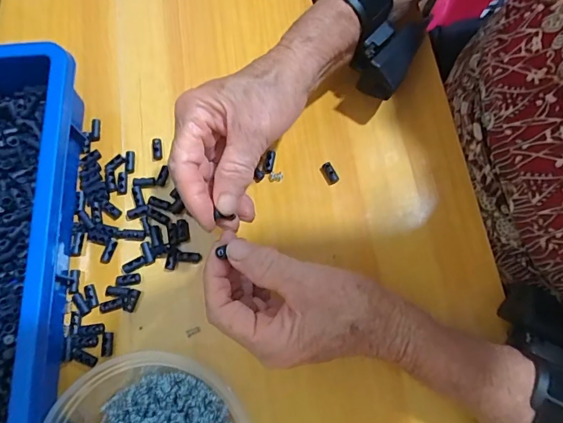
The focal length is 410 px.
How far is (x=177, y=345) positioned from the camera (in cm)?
32.3

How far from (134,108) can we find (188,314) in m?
0.20

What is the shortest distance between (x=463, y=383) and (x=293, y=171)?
0.664 ft

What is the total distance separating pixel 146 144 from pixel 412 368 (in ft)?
0.92

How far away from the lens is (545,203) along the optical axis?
0.928ft

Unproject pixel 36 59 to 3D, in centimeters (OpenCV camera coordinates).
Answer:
(-19.7, -12.2, 32.9)

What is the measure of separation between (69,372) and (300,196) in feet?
0.76

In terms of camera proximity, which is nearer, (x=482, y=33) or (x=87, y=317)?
(x=87, y=317)

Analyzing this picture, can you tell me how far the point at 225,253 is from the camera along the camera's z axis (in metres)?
0.26

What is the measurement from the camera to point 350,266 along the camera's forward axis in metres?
0.34

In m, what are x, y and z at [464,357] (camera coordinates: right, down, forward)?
(0.112, 0.089, 0.250)

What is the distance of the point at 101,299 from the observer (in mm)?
332

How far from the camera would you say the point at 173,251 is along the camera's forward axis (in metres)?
0.34

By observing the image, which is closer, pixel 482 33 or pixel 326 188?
pixel 326 188

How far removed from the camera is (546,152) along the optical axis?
11.10 inches

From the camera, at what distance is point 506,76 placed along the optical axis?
0.994 ft

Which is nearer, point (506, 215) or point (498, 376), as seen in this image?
point (498, 376)

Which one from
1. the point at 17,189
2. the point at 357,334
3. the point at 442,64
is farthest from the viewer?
the point at 442,64

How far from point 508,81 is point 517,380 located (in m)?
0.21

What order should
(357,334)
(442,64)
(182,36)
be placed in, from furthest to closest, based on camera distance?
(442,64), (182,36), (357,334)

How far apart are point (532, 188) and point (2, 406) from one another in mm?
408

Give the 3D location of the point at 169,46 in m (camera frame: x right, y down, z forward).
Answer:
(-0.110, -0.161, 0.400)

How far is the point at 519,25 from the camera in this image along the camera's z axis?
294 mm
